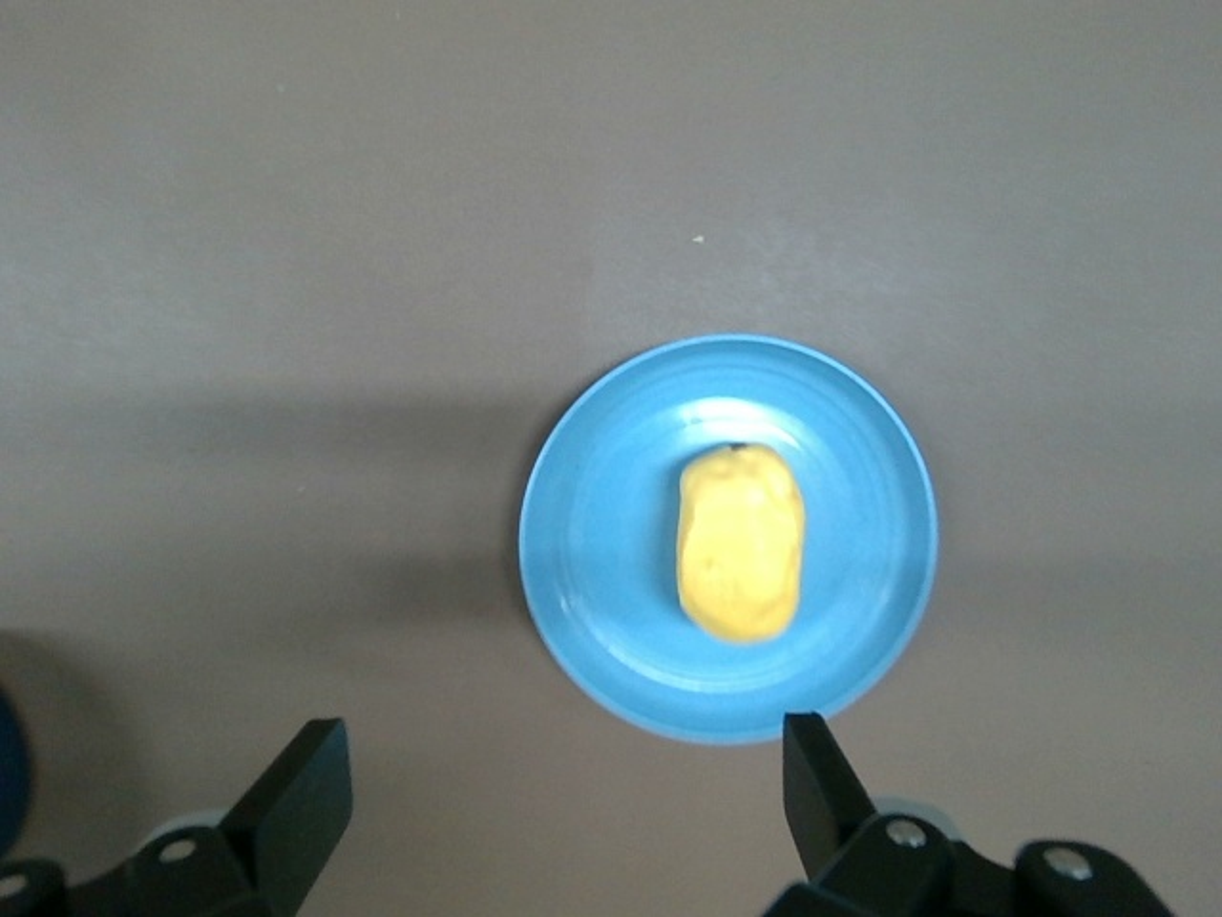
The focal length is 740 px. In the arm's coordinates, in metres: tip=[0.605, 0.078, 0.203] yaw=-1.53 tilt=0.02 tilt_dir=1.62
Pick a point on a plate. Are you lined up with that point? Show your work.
Plate: at (600, 505)
Spot straight below the gripper: (598, 536)
Offset right in the image ~ 0.002 m
Offset up in the image ~ 0.016 m
Image right, in the arm's axes = (cos(yaw), sin(yaw)) = (cos(-1.53), sin(-1.53)) = (0.041, -0.999)
Image up, in the arm's axes = (-sin(yaw), cos(yaw)) = (0.999, 0.041)
Move = offset right * image right + offset up * image up = 0.002 * (0.041, -0.999) + 0.016 * (0.999, 0.041) = (0.016, -0.001) m
Goal = tip + move = (0.605, 0.078) + (0.016, -0.001) = (0.621, 0.077) m
Length of the move = sqrt(0.016**2 + (-0.001)**2) = 0.016 m
Lined up (within 0.02 m)? 0.016 < 0.02, so yes
